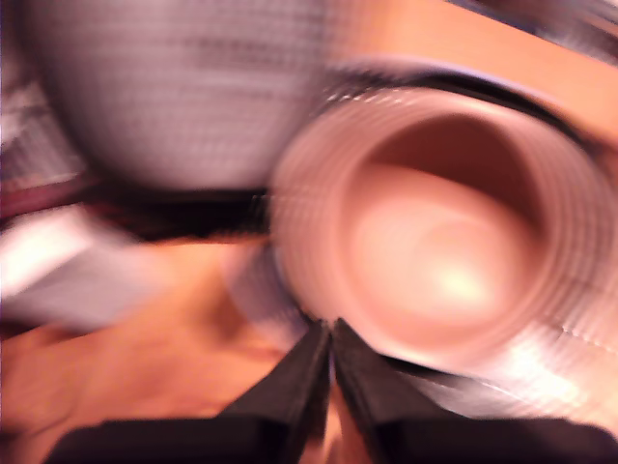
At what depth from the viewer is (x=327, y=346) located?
116 millimetres

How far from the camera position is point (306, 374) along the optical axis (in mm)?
96

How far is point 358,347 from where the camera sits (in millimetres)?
109

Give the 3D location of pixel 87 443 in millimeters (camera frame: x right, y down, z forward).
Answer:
(-29, 27, 56)

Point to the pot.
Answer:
(445,251)

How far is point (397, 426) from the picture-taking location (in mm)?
59

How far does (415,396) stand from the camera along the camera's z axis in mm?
86

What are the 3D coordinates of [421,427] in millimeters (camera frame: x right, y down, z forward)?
(14, 25, 56)

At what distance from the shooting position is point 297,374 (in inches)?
3.78

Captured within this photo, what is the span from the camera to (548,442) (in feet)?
0.173

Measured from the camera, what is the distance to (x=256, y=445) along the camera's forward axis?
0.186ft
